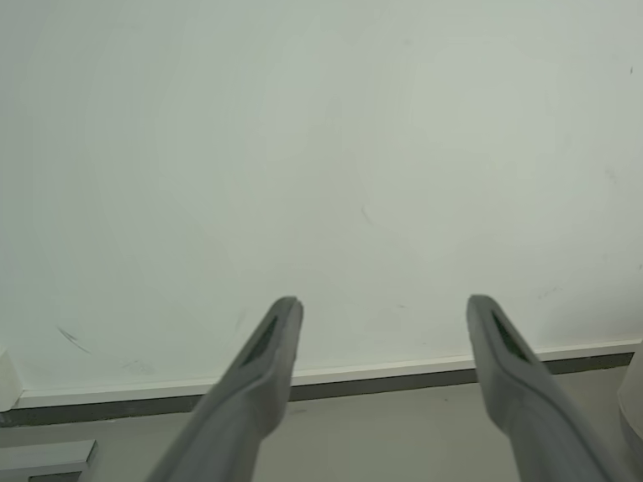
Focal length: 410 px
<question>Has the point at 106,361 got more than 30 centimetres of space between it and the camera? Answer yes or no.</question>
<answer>yes</answer>
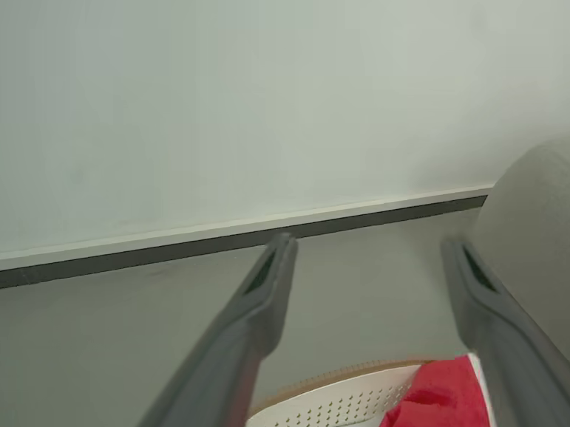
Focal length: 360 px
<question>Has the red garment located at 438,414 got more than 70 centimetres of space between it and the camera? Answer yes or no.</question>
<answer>no</answer>
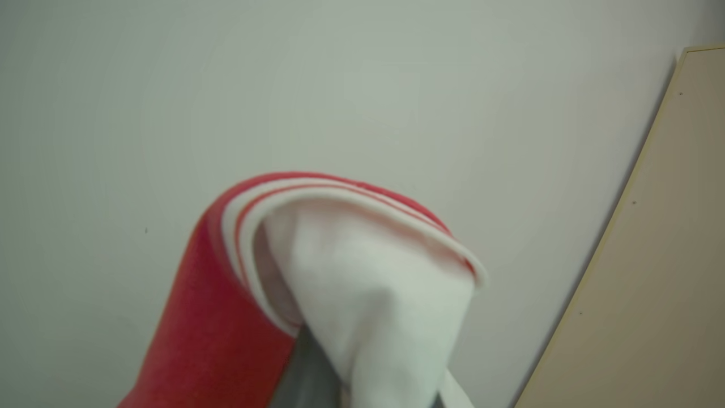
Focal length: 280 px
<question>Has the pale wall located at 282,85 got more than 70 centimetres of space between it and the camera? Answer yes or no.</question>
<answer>no</answer>
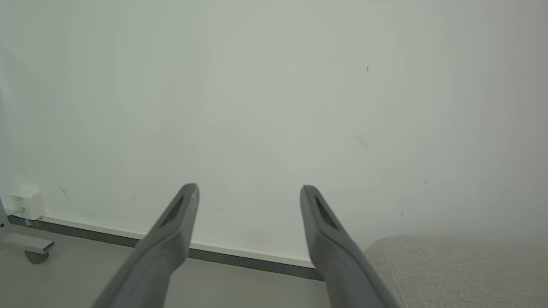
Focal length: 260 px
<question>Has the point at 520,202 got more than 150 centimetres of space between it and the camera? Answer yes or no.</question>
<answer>no</answer>
